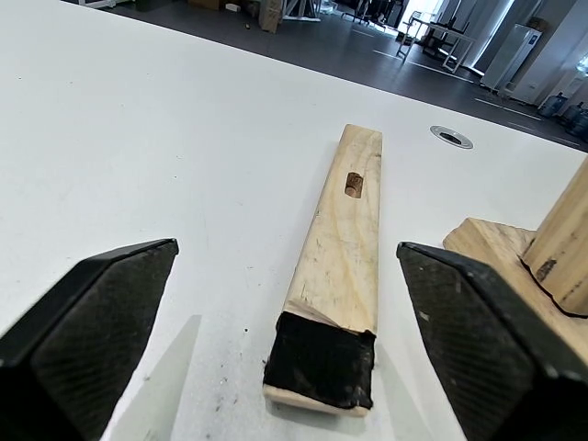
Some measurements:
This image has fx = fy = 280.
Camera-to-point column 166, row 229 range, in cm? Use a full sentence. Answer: The distance between the lens and point column 166, row 229 is 15.1 centimetres.
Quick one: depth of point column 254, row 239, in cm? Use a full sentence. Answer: Point column 254, row 239 appears at a camera distance of 16.4 centimetres.
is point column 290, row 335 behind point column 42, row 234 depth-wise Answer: no
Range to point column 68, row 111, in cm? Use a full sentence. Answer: The depth of point column 68, row 111 is 20.3 centimetres.
